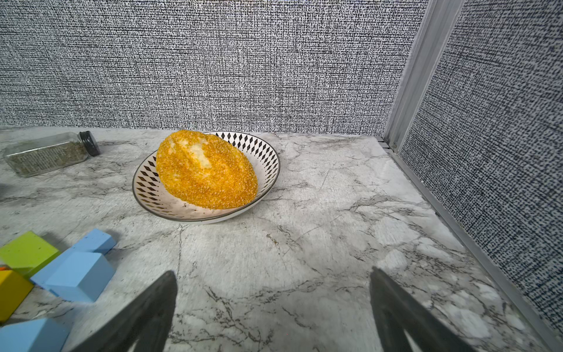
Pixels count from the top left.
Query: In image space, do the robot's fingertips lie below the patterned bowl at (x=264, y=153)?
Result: Yep
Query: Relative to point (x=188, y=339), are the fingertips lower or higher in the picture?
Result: Higher
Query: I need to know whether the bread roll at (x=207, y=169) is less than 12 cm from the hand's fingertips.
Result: Nope
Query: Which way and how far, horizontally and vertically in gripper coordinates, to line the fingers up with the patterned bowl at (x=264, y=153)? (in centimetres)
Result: Left: 1.9 cm and down: 3.7 cm
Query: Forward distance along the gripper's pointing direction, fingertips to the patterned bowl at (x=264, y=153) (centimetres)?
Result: 25.0 cm
